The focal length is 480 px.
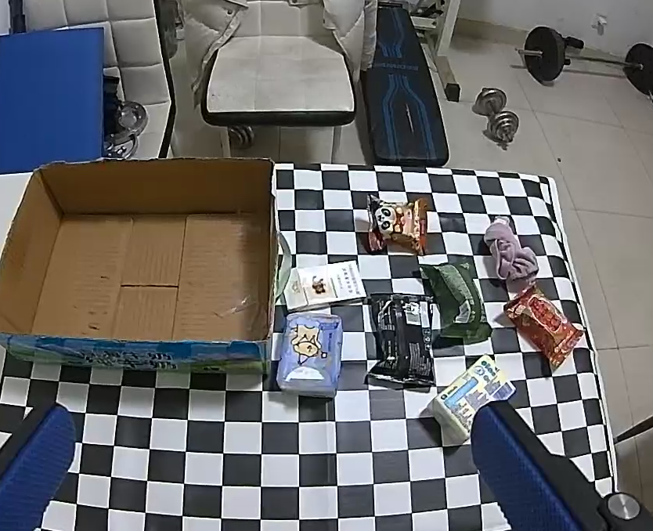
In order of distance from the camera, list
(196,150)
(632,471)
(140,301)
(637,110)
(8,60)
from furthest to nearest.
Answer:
(637,110), (196,150), (632,471), (8,60), (140,301)

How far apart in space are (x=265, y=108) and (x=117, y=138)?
16.12 inches

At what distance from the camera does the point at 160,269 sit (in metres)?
0.62

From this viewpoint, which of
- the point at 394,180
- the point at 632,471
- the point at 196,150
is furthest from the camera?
the point at 196,150

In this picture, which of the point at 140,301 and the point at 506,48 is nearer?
the point at 140,301

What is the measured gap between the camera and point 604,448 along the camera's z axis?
554 millimetres

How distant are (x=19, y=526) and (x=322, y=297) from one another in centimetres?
55.2

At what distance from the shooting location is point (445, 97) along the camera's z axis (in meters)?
2.02

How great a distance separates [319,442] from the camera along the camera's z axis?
0.54 m

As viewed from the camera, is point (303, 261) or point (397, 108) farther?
point (397, 108)

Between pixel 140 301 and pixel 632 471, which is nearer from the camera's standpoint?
pixel 140 301

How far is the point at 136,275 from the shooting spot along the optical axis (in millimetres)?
613

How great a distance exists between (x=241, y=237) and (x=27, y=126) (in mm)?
755

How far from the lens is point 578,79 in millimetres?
2297

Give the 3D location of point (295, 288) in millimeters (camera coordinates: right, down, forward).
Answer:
(-40, 30, 629)

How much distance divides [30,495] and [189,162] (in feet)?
1.83

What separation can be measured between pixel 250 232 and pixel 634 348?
1.51 m

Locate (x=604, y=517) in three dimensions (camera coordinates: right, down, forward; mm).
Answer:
(56, 48, 73)

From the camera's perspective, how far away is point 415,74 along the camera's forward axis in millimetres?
1803

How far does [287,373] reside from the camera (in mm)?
543

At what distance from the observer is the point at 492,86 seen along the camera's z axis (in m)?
2.12

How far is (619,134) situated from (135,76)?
2.25 metres

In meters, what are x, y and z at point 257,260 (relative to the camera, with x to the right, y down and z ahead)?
(-0.092, -0.007, 0.643)
